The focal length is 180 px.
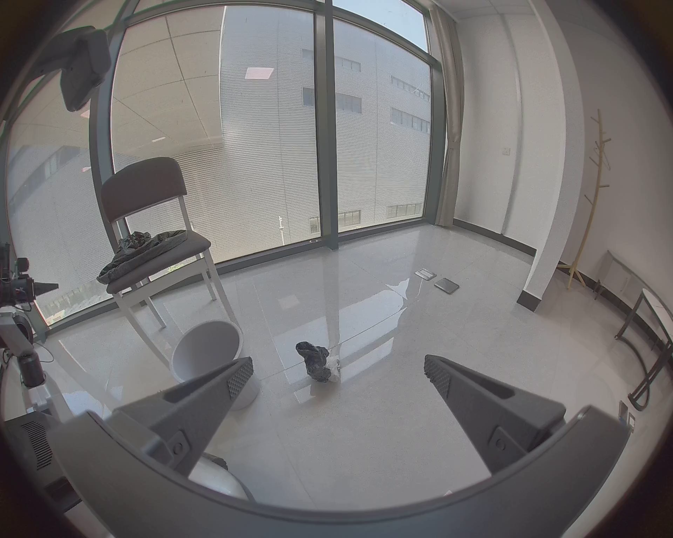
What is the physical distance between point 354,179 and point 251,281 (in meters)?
1.189

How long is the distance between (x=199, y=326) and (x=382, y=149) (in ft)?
6.144

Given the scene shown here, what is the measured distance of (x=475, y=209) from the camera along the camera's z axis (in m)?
1.841

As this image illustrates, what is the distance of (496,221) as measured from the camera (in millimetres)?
1657

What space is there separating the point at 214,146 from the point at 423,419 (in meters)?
1.672

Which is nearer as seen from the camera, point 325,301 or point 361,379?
point 361,379

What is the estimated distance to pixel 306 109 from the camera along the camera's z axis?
104.7 centimetres

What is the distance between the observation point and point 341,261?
1.314 meters

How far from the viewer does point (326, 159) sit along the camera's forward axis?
3.873 ft

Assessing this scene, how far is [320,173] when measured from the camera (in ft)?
4.213

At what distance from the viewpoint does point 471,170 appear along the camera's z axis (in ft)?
5.585

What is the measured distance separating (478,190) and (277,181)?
7.294 ft

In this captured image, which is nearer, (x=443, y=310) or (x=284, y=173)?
(x=443, y=310)

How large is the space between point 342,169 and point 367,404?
154.5cm

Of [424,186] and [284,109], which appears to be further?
[424,186]

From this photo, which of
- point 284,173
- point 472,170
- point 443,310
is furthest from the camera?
point 472,170

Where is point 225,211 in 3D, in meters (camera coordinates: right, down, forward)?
(-0.757, -0.390, 1.091)

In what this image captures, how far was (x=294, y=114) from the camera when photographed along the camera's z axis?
40.30 inches

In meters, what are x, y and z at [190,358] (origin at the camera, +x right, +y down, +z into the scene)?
(-0.454, 0.280, 0.430)

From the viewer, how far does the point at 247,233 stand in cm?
123.9

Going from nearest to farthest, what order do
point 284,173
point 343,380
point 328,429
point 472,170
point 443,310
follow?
1. point 328,429
2. point 343,380
3. point 443,310
4. point 284,173
5. point 472,170

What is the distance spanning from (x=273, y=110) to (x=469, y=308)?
1.731 m

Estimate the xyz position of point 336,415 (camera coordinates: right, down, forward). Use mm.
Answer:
(1, 451, 460)
